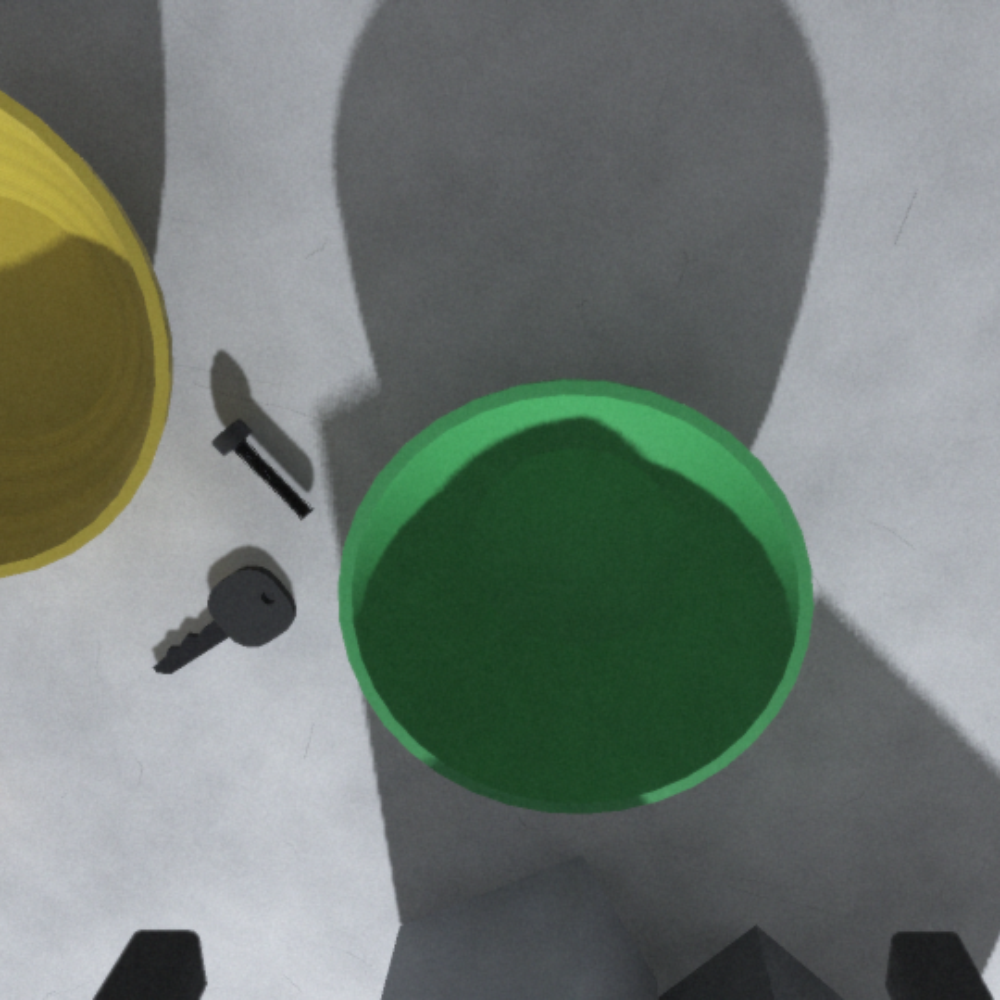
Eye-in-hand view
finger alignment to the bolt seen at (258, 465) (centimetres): 7.6 to the left, then 2.8 up
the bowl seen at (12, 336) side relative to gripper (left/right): left
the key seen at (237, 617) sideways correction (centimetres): 8.7 to the left
